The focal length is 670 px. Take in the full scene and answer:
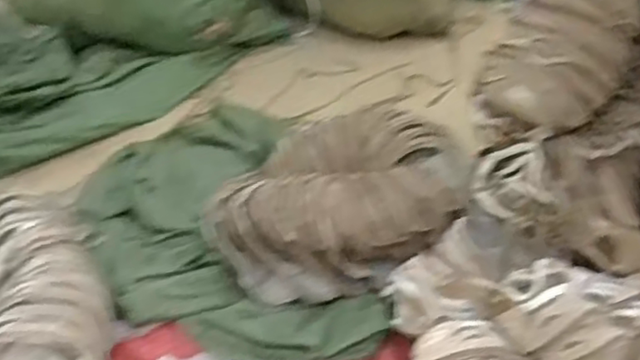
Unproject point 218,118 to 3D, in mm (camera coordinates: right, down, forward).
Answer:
(-208, -125, 1383)

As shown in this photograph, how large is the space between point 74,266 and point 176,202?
0.249 meters

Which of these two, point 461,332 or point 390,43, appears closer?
point 461,332

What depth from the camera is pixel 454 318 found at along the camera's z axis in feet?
3.078

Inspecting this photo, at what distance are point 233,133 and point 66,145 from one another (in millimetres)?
371

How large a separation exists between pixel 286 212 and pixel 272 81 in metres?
0.665

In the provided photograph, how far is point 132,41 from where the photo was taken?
170.6cm

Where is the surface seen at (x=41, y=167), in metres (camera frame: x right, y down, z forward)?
(-0.579, -0.025, 1.412)

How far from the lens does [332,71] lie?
172.6cm

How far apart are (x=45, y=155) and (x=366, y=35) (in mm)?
889

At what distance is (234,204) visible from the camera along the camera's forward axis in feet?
3.541

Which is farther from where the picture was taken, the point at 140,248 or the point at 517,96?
the point at 140,248

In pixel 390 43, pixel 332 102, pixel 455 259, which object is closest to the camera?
pixel 455 259

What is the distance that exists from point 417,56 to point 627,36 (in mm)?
935

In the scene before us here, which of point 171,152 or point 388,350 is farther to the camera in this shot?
point 171,152

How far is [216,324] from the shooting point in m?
1.038

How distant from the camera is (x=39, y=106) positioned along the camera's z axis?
1.588 metres

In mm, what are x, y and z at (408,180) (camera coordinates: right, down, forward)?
(142, 0, 1063)

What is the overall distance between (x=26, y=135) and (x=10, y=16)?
56.6 centimetres

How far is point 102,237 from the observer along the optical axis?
1216 mm

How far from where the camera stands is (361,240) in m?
1.033

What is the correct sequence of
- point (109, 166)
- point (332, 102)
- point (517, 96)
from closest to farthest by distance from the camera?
point (517, 96), point (109, 166), point (332, 102)

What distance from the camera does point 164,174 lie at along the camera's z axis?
1.330 m
